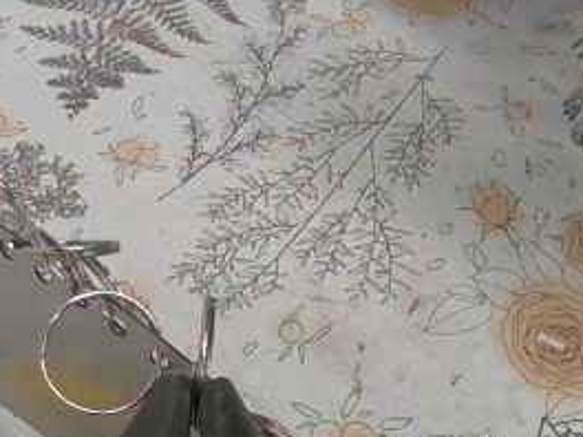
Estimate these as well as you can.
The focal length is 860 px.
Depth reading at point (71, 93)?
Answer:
Roughly 12.9 in
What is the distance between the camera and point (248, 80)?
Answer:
Roughly 13.4 in
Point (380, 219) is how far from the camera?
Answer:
Roughly 12.1 in
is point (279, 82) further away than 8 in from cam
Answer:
Yes
